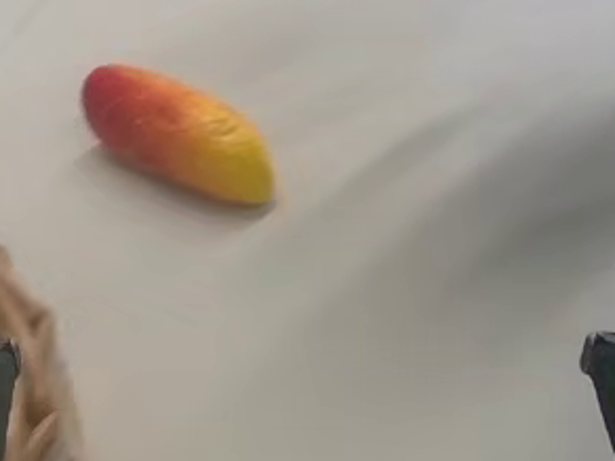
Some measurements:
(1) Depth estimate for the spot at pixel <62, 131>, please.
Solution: Approximately 46.0 cm.
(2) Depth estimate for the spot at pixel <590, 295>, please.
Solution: Approximately 36.0 cm.
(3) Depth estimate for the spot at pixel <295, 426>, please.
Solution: Approximately 30.8 cm.
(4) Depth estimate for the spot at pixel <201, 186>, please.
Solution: Approximately 39.8 cm.
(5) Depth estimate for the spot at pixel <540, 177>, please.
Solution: Approximately 42.1 cm.
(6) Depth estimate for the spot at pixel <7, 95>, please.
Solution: Approximately 49.1 cm.
